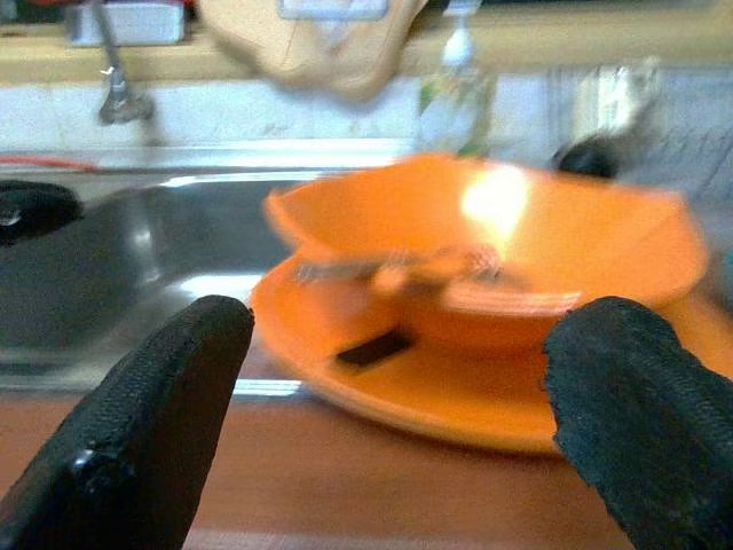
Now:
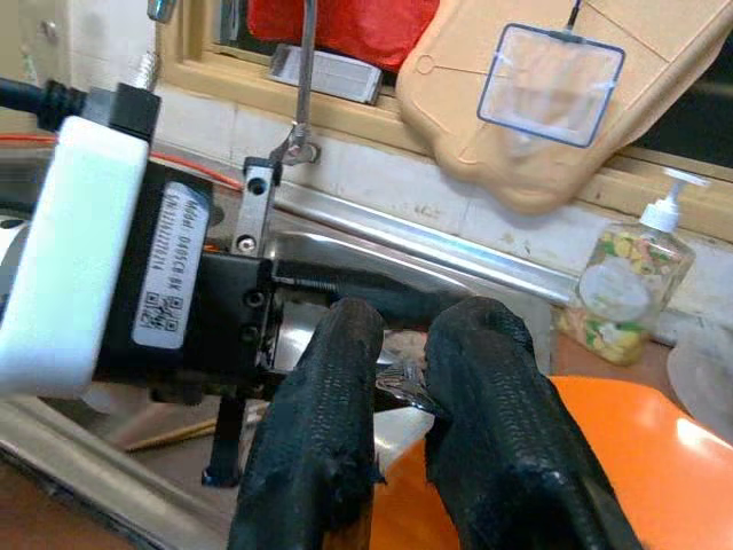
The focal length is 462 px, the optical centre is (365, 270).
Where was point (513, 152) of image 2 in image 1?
[328, 45]
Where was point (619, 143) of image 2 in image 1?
[414, 10]
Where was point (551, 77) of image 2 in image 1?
out of view
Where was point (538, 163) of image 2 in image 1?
[353, 47]
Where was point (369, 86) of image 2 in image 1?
[175, 26]
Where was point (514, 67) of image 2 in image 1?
out of view
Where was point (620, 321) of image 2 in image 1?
[457, 151]
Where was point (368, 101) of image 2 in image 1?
[179, 41]
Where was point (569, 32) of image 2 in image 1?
out of view
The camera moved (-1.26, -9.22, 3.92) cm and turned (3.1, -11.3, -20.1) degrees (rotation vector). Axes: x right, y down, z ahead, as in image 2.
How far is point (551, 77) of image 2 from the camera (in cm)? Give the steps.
In image 1: out of view, so can't triangulate
Depth by eye ≈ 48.3 cm
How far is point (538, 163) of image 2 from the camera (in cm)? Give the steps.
In image 1: (353, 47)
Lens distortion: small
Corrected for the turn = (353, 47) rotated by (-3.1, 11.3, 20.1) degrees = (517, 96)
Disparity in y = 96 - 163 = -67 px
Pixels from centre = 96 - 270 = -174 px
Depth = (focal length * move down - pixels from centre * move ahead) / disparity = (462 * (-9.22) - (-174) * 3.92) / (-67) = (-4259.64 - (-682.08)) / (-67) = -3577.56 / (-67) = 53.4 cm
